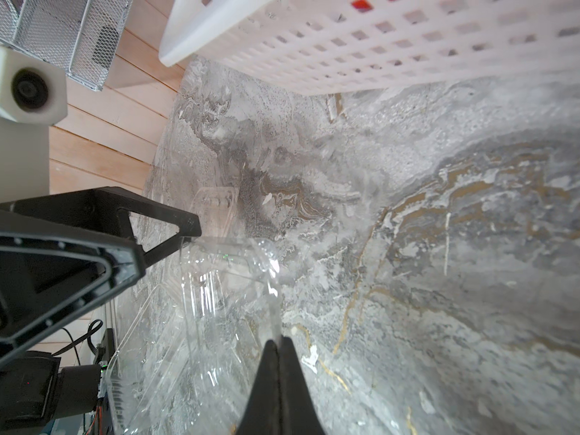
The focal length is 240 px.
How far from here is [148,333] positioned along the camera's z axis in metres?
0.333

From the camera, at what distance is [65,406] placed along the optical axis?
33.2cm

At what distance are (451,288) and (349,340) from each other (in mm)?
56

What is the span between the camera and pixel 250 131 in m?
0.264

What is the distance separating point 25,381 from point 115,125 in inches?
18.38

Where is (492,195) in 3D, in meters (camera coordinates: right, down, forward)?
(0.085, -0.009, 0.105)

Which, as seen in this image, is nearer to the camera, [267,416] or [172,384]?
[267,416]

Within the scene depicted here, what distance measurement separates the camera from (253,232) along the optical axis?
218mm

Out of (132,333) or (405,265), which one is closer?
(405,265)

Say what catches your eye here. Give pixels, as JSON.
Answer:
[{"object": "clear container", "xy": [225, 271]}]

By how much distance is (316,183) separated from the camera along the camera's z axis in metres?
0.177

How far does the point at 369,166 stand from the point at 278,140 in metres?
0.102

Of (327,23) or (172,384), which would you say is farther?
(172,384)

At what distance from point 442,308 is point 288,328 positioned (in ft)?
0.306

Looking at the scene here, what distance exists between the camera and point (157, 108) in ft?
1.900

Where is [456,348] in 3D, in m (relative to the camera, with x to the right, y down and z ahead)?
(0.067, 0.049, 0.101)

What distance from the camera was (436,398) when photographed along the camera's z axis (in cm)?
10.2

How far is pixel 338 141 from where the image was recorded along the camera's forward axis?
6.78 inches
